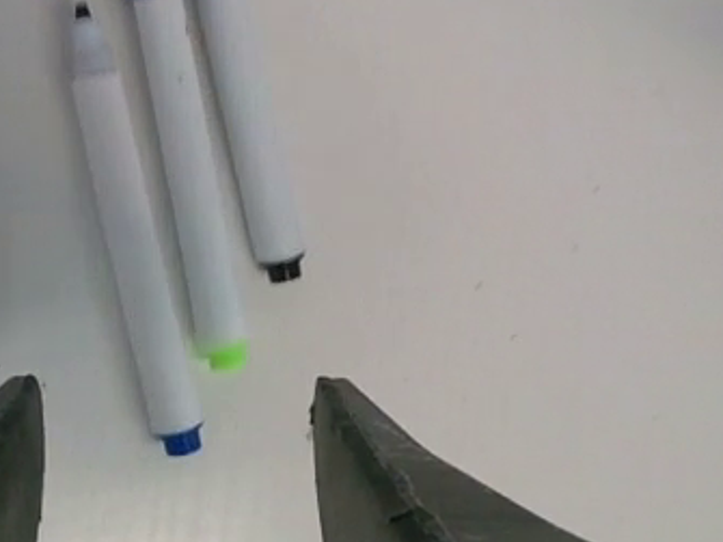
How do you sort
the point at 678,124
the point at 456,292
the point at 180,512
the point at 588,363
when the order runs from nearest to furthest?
the point at 180,512, the point at 456,292, the point at 588,363, the point at 678,124

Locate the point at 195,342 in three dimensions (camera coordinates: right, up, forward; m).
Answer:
(-0.034, -0.014, 0.182)

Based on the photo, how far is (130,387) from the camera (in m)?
0.173

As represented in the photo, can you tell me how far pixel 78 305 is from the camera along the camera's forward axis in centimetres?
16.5

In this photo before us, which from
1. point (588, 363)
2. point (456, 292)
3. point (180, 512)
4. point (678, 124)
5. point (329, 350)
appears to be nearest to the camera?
point (180, 512)

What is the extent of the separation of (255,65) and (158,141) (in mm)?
25

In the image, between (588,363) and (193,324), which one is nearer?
(193,324)

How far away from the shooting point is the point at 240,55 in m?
0.181

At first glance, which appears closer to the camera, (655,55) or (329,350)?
(329,350)

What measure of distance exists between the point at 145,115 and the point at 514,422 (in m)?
0.129

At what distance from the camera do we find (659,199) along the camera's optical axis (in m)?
0.285

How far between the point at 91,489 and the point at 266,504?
0.042 meters

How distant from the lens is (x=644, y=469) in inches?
11.34

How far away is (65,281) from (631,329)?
6.85 inches

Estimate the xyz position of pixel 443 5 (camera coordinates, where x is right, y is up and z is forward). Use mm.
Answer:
(18, 62, 223)

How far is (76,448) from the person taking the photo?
0.166 metres

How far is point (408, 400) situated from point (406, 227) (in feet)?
0.133

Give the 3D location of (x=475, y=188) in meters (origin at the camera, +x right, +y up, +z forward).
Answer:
(0.026, 0.020, 0.234)

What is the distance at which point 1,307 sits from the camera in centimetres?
15.4

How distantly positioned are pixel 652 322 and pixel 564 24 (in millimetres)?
91

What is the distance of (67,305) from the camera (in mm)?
163

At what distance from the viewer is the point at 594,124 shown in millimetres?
263
